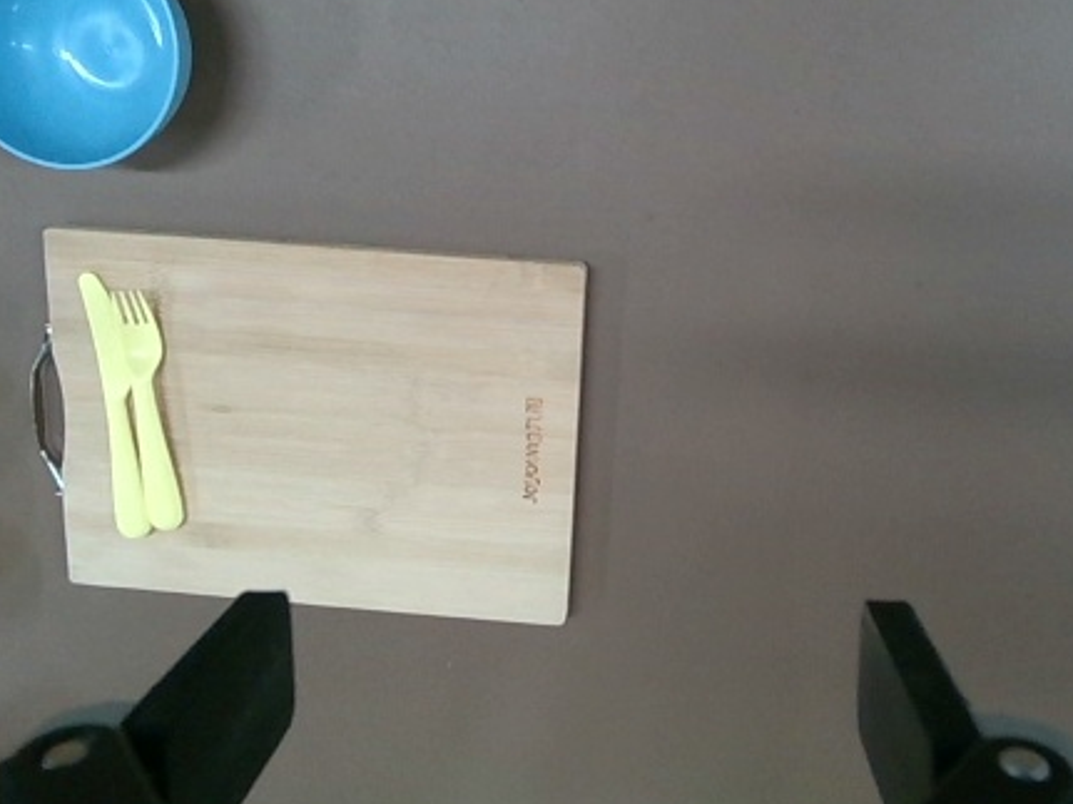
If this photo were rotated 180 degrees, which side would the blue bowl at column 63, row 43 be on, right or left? right
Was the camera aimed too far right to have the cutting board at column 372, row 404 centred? yes
